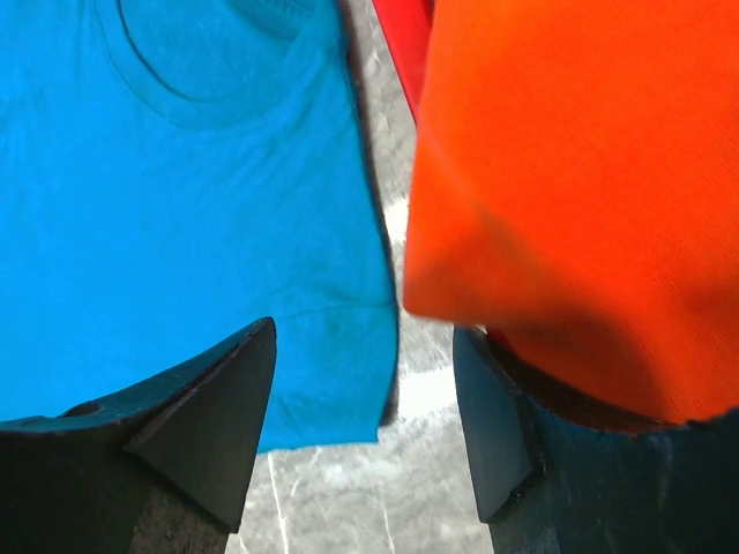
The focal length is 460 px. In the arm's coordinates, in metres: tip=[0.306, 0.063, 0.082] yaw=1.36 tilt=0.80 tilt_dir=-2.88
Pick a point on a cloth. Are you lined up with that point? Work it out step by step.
Cloth: pixel (186, 195)
Spot straight below the gripper: (434, 288)
Offset right in the picture ≈ -0.152 m
Offset up in the picture ≈ 0.042 m
Picture right, in the arm's axes = (cos(yaw), sin(yaw)) = (cos(1.36), sin(1.36)) = (0.209, 0.978)
Picture up, in the arm's axes = (-sin(yaw), cos(yaw)) = (-0.978, 0.209)
Move = offset right × picture right + offset up × picture up = -0.152 × (0.209, 0.978) + 0.042 × (-0.978, 0.209) = (-0.073, -0.140) m
Target = tip + move = (0.306, 0.063) + (-0.073, -0.140) = (0.233, -0.077) m
Distance to move = √((-0.073)² + (-0.140)²) = 0.158 m
Lined up (within 0.02 m)? 0.158 ≥ 0.02, so no
